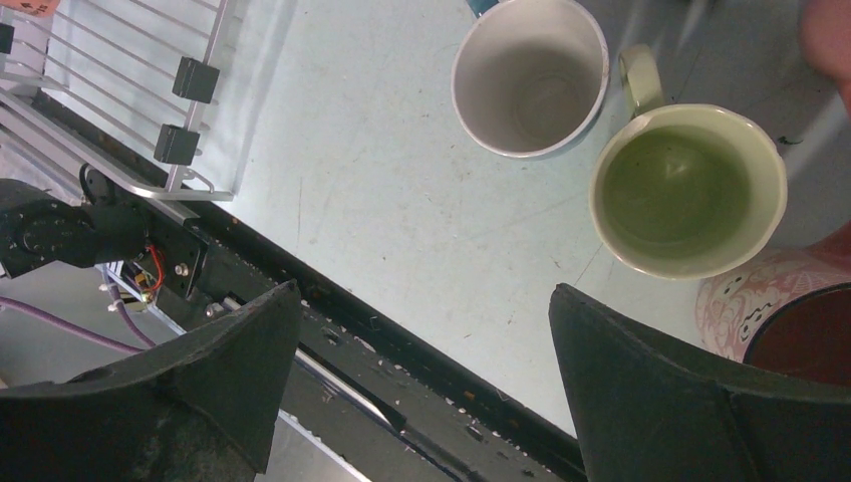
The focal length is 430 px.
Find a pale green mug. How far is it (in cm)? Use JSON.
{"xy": [689, 173], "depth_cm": 28.2}
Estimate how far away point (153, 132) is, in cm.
47.8
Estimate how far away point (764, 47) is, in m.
0.264
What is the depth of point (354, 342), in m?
0.402
